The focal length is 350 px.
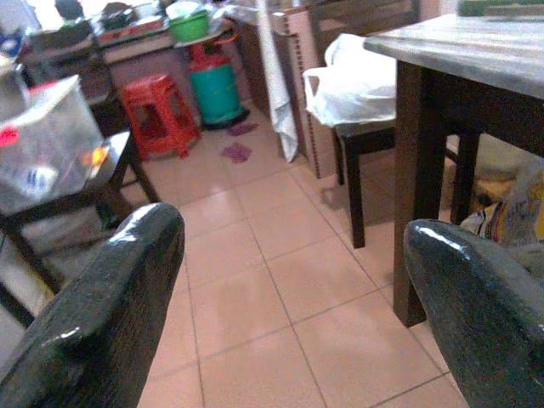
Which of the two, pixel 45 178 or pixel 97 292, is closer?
pixel 97 292

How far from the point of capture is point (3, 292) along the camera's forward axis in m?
0.87

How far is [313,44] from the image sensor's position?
1.22m

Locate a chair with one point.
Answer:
(374, 127)

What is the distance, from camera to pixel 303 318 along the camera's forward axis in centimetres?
101.3

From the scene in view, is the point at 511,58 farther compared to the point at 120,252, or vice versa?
the point at 511,58

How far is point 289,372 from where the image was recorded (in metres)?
0.90

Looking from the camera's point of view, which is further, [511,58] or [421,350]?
[421,350]

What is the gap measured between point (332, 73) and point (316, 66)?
1.204 feet

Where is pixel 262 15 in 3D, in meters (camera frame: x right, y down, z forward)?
(-0.052, -0.705, 1.310)

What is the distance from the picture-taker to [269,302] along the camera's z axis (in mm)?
1082

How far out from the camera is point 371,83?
0.89 meters

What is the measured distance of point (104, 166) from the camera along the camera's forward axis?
1119 mm

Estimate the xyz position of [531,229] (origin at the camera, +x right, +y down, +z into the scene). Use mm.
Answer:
(591, 65, 800)

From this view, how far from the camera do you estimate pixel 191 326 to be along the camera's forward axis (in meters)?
1.07

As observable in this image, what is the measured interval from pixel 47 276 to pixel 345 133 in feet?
3.53

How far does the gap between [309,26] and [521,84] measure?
3.215ft

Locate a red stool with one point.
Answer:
(162, 115)

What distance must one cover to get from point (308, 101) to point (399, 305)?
2.031ft
